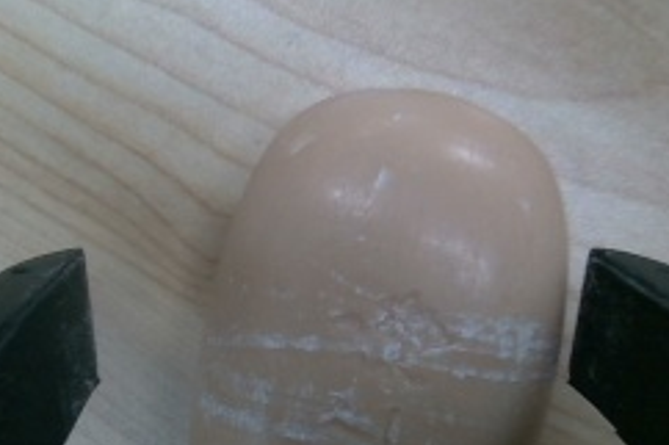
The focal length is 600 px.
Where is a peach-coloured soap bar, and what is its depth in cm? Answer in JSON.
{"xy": [380, 355], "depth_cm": 7.8}
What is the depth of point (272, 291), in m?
0.080
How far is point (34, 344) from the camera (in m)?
0.075
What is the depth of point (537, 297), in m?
0.080
